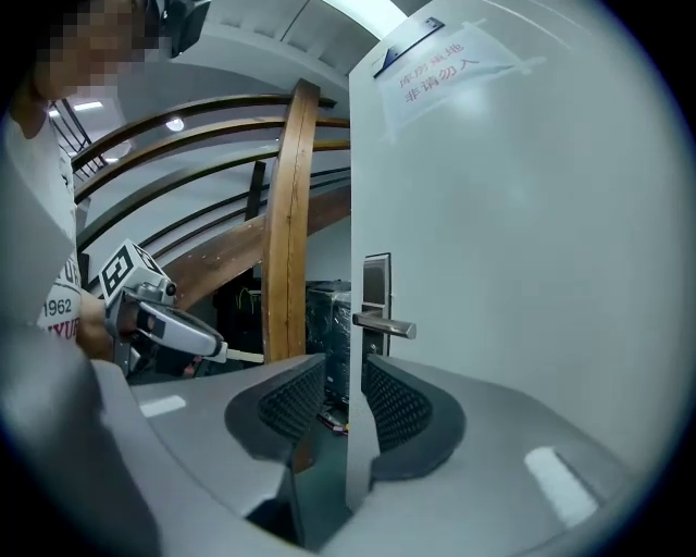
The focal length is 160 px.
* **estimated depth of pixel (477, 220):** 0.196 meters
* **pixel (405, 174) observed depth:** 0.301 meters
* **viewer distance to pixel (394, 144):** 0.321 meters
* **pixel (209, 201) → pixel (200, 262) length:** 1.570 meters
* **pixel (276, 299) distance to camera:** 0.618 meters
